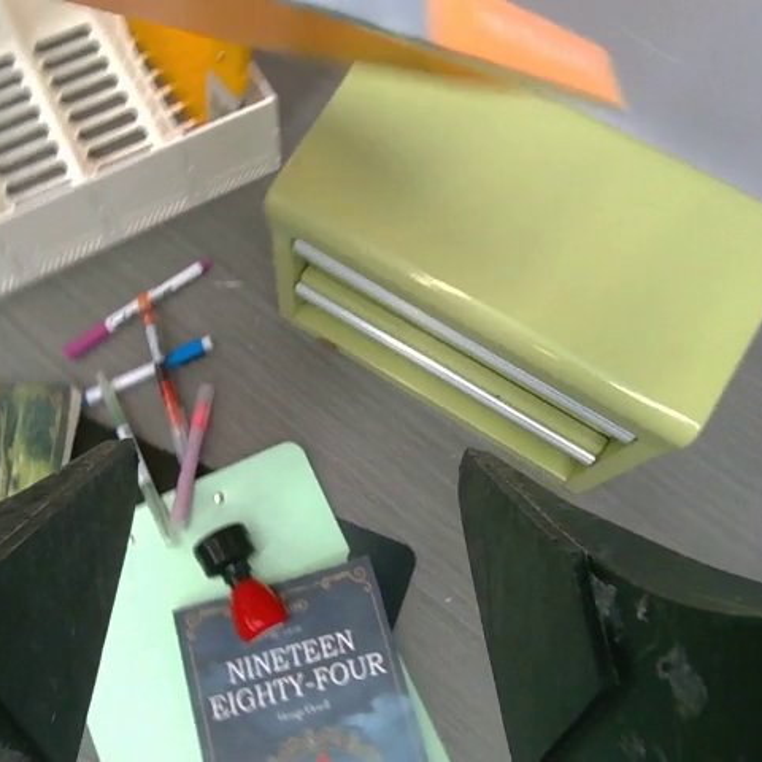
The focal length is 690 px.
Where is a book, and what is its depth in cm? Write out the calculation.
Position in the image: (300, 699)
Opposite edges: (193, 712), (396, 658)
Apparent size = √((396 − 193)² + (712 − 658)²) = 210 px
Real size ≈ 14.2 cm
Distance from the camera = focal length × real size / apparent size = 690 × 14.2 / 210 = 46.7 cm
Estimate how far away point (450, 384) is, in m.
0.49
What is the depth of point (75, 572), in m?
0.11
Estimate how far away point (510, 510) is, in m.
0.11
